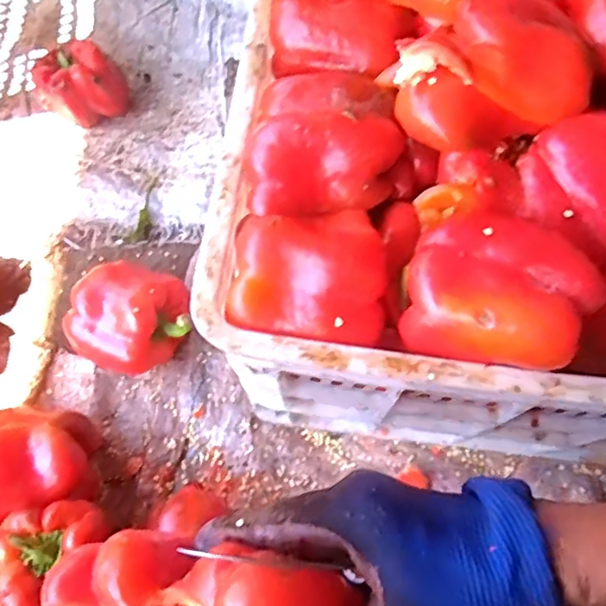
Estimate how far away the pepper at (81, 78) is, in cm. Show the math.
Edges: (61, 45), (98, 124)
Real size ≈ 10.8 cm
Apparent size = √((98 - 61)² + (124 - 45)²) = 87 px
Focal length ≈ 590 px
Distance = focal length · real size / apparent size = 590 · 10.8 / 87 = 73.2 cm
